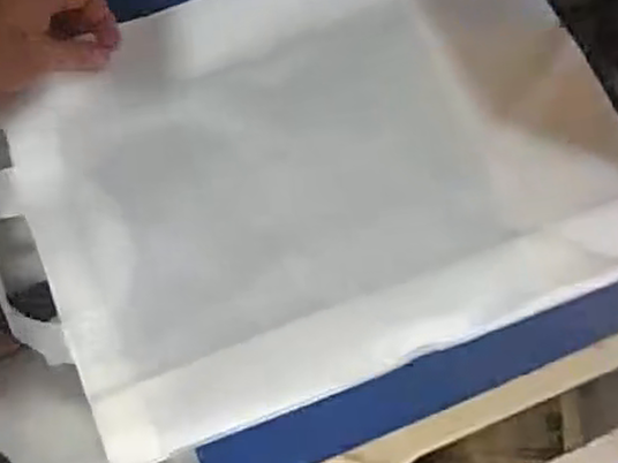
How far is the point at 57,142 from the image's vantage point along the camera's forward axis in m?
0.510

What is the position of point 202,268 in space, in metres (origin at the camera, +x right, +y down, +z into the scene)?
(-0.075, 0.026, 0.543)

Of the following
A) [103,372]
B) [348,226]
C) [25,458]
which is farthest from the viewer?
[25,458]

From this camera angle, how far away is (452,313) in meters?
0.560

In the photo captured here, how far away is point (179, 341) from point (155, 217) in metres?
0.087

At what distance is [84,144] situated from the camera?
20.52 inches

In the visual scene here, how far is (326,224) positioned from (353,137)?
66mm

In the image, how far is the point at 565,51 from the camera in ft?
2.011

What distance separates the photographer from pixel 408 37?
595 mm

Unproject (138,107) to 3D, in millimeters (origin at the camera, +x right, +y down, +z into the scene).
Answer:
(-120, -87, 540)

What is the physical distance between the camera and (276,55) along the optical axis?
56.7 cm

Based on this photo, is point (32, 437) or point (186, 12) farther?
point (32, 437)

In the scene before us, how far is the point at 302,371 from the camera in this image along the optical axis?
1.755ft

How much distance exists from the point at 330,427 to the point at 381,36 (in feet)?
0.918

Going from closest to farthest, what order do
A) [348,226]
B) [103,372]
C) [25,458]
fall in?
[103,372] → [348,226] → [25,458]

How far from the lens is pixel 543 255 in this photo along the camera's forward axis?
578 mm

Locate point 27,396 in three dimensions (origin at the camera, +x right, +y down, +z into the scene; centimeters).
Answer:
(-47.0, 27.9, 127.1)

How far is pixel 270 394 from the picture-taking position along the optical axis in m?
0.529

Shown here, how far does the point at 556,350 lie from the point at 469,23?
238 millimetres

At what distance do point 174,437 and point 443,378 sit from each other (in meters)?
0.181

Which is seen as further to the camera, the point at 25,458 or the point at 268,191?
the point at 25,458

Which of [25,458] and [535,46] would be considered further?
[25,458]

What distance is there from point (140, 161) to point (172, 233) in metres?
0.055
